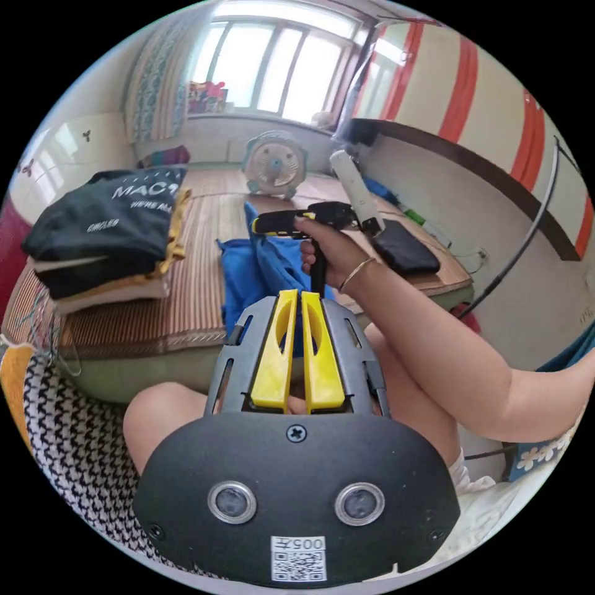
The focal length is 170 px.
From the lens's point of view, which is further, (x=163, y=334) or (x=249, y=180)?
(x=249, y=180)

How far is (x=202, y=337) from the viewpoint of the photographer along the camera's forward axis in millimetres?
288

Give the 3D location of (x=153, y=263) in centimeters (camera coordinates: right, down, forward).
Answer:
(-22.2, -5.6, 20.1)

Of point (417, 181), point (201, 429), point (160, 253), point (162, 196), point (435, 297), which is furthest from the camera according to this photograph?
point (417, 181)

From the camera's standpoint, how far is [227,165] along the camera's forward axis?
1.162m

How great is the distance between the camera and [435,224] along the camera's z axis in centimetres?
116.3

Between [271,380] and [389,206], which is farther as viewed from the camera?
[389,206]

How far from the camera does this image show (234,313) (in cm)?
32.7

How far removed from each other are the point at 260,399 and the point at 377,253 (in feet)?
2.148

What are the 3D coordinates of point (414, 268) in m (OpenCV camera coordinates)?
(0.416, -0.120, 0.556)

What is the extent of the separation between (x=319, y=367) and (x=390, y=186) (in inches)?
80.19

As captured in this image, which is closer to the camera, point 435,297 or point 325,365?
point 325,365

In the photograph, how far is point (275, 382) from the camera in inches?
2.69

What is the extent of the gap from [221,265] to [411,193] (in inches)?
70.09

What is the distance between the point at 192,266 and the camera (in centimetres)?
37.4

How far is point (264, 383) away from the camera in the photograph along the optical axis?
6.7 cm

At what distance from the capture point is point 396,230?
28.19 inches

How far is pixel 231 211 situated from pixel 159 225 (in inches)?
16.95

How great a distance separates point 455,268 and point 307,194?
39.62 inches

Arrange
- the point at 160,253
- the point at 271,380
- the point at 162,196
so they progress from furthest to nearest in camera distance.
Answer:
the point at 162,196 > the point at 160,253 > the point at 271,380

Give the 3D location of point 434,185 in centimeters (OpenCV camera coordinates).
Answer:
(115.9, -101.2, 103.8)

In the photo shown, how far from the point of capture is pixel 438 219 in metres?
1.124

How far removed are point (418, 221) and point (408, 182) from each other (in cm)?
41.4
